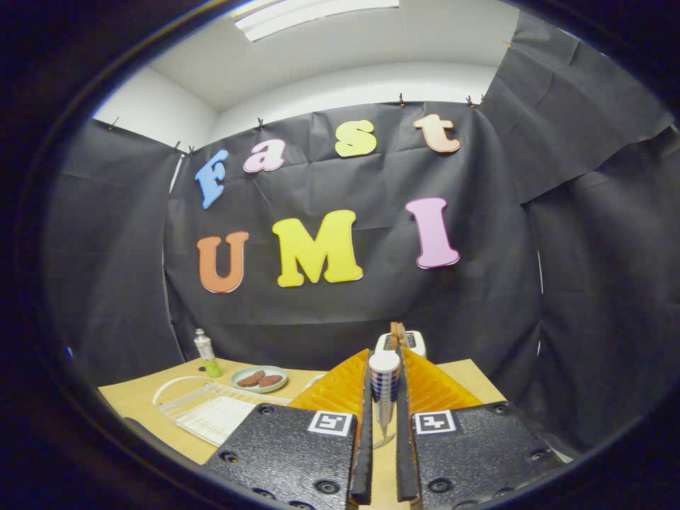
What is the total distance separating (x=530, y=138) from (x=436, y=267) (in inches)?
27.66

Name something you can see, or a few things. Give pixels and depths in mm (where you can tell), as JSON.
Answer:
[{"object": "spoon", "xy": [384, 386], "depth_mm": 92}, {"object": "small bottle", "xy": [207, 353], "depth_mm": 623}, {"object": "wooden bench", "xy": [139, 400]}, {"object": "plate", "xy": [259, 379], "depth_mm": 633}, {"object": "clear dish rack", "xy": [210, 414]}, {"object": "booth", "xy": [563, 283], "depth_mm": 482}]

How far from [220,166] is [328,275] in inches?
36.38

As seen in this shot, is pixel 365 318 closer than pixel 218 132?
Yes

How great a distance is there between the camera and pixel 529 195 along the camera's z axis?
62.5 centimetres

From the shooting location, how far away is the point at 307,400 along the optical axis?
0.268ft

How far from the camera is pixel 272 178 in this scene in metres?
0.965

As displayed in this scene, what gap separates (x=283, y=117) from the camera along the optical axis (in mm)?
1039

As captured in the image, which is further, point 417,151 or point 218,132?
point 218,132

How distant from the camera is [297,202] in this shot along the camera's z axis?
917mm

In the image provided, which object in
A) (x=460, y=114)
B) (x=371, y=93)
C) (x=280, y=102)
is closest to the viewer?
(x=460, y=114)

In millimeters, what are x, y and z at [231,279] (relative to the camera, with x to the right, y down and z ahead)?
(-486, 117, 926)

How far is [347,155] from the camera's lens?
91.8cm

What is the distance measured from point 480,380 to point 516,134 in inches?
40.83

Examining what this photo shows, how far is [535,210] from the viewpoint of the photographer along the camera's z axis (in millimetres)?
618

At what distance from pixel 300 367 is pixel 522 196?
3.975 ft

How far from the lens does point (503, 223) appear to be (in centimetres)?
71.1

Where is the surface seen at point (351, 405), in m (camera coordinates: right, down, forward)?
(0.001, 0.073, 0.077)
